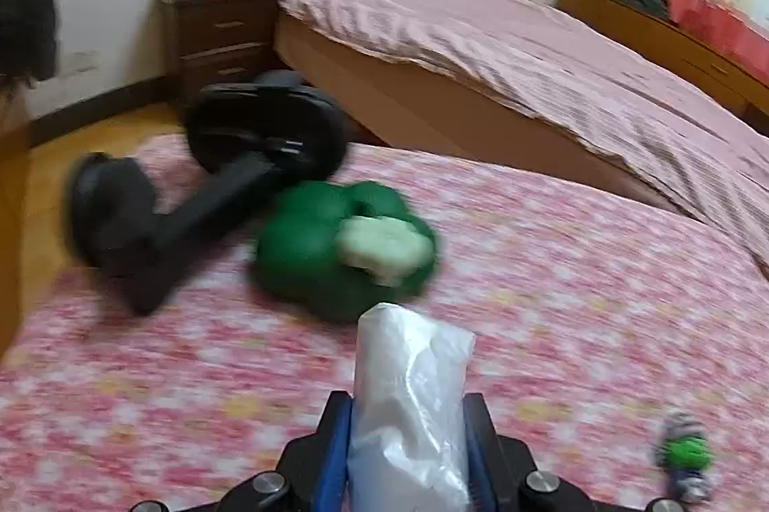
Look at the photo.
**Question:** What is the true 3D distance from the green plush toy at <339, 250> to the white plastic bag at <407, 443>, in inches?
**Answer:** 3.9 in

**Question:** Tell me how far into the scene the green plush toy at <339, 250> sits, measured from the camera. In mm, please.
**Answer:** 175 mm

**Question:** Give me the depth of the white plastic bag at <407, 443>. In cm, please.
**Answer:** 9.7 cm

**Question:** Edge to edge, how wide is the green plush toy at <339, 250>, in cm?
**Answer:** 8.2 cm

